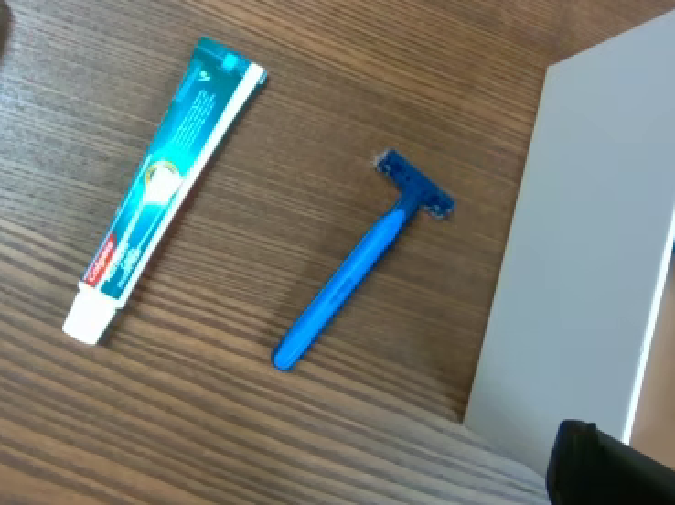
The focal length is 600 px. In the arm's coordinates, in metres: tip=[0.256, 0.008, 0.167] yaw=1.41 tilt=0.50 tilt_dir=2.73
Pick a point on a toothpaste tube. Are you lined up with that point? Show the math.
Toothpaste tube: pixel (224, 79)
Going straight down, the gripper lands at: (212, 321)
Error right in the picture ~ 0.003 m
Error up in the picture ~ 0.108 m
Picture right, in the arm's axes = (cos(yaw), sin(yaw)) = (cos(1.41), sin(1.41)) = (0.160, 0.987)
Picture up, in the arm's axes = (-sin(yaw), cos(yaw)) = (-0.987, 0.160)
Move = error right * picture right + error up * picture up = 0.003 * (0.160, 0.987) + 0.108 * (-0.987, 0.160) = (-0.106, 0.020) m
New position = tip + move = (0.256, 0.008) + (-0.106, 0.020) = (0.150, 0.028) m
Distance to move = sqrt((-0.106)**2 + 0.020**2) = 0.108 m
Lined up (within 0.02 m)? 0.108 >= 0.02, so no
